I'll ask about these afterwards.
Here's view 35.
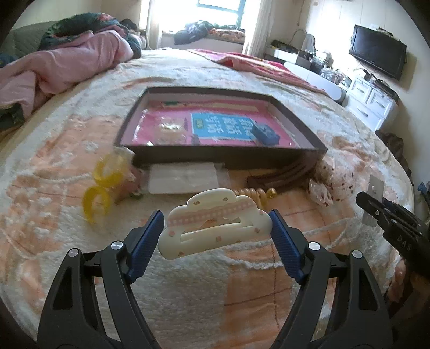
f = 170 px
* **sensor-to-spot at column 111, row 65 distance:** 57.3 centimeters
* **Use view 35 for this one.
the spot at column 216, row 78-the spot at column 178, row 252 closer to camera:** the spot at column 178, row 252
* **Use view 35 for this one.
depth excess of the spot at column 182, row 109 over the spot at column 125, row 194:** 16.7 centimeters
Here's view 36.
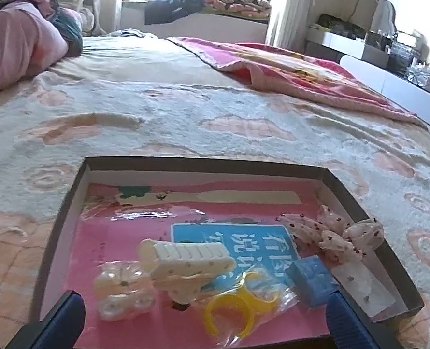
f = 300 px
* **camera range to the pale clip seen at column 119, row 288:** 18.6 centimeters
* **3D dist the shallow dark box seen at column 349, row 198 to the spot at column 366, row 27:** 307.2 centimeters
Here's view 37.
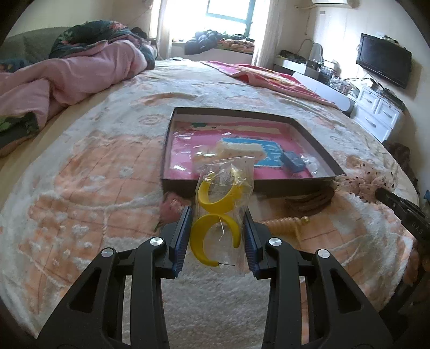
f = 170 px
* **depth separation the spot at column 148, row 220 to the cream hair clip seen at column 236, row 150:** 6.0 centimeters
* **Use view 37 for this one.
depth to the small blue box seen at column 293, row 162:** 25.2 centimeters
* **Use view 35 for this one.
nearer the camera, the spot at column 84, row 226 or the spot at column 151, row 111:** the spot at column 84, row 226
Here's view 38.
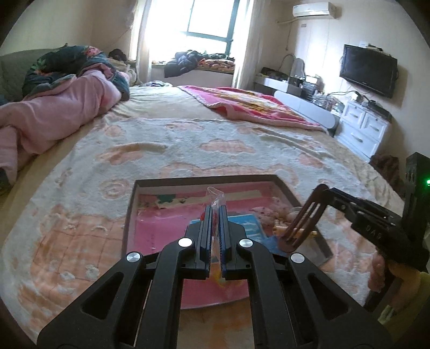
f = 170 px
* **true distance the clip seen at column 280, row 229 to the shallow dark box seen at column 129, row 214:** 23.2 centimeters
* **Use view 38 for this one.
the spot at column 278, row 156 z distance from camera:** 51.8 centimeters
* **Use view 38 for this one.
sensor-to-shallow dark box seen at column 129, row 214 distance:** 22.3 centimeters
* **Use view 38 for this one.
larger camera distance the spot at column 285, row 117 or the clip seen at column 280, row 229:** the spot at column 285, row 117
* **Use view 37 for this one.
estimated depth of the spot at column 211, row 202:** 11.0 centimeters
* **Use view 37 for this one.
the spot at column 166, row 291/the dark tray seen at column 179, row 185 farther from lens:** the dark tray seen at column 179, row 185
